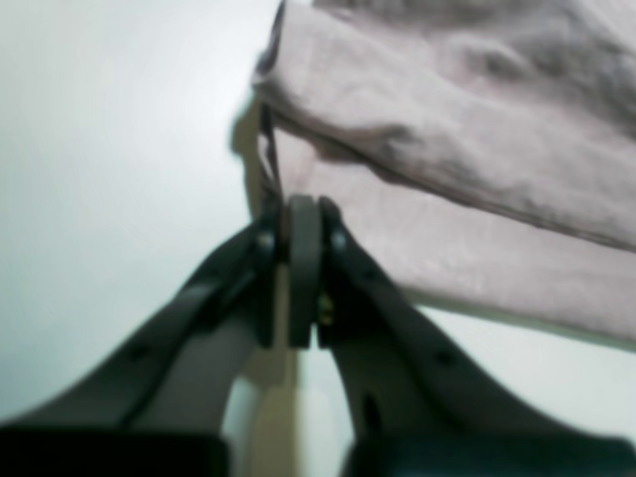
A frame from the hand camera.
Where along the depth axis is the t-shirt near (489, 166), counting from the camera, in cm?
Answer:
14.0 cm
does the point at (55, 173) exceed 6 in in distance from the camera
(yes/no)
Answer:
no
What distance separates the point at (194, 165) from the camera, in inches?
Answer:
4.6 in
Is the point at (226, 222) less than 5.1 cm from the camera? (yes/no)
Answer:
no
